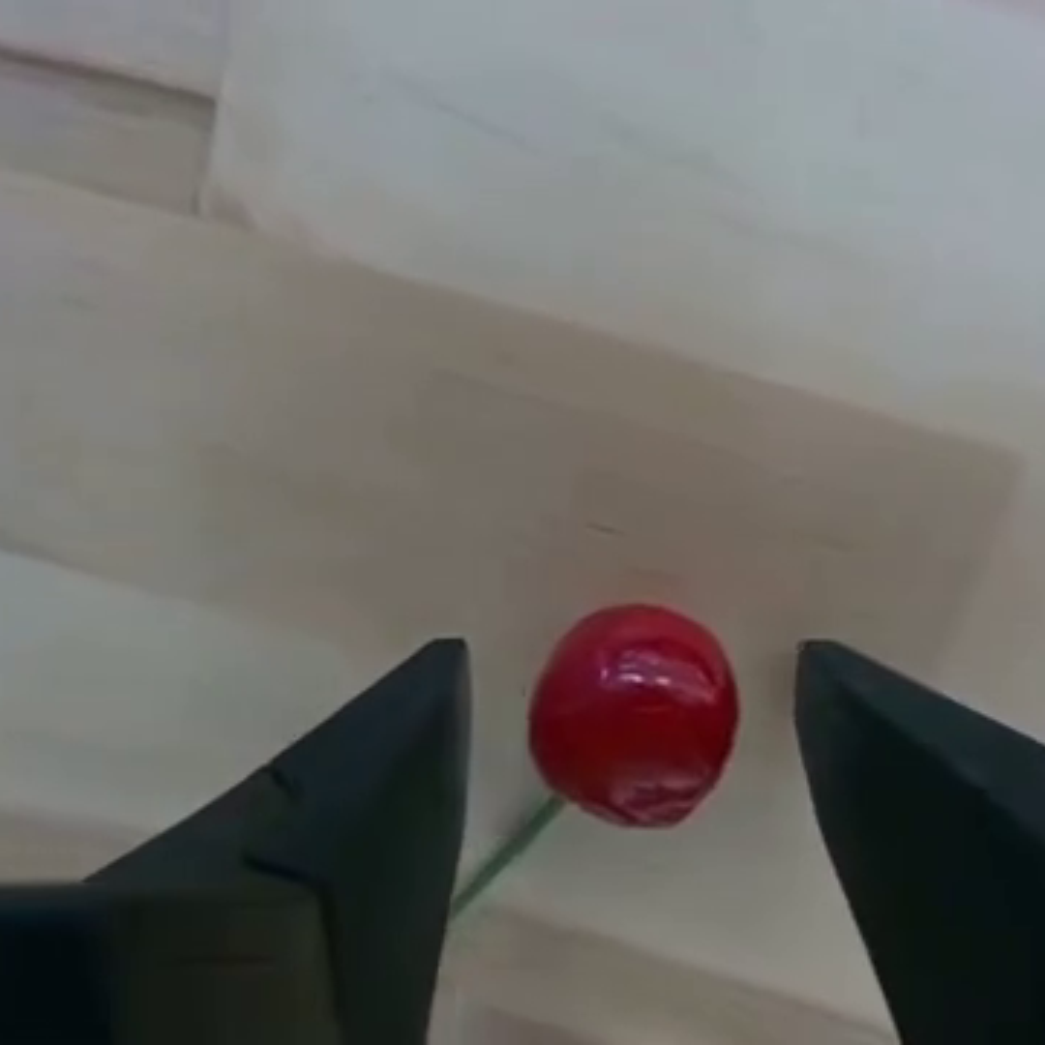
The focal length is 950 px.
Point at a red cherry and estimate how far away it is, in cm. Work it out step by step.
Position in the image: (634, 712)
Edges: (528, 747), (695, 808)
Apparent size = sqrt((695 - 528)^2 + (808 - 747)^2) = 178 px
Real size: about 1.9 cm
Distance = focal length * real size / apparent size = 950 * 1.9 / 178 = 10.1 cm
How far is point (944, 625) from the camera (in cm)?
11.2
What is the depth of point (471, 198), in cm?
10.4
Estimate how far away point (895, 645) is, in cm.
11.3
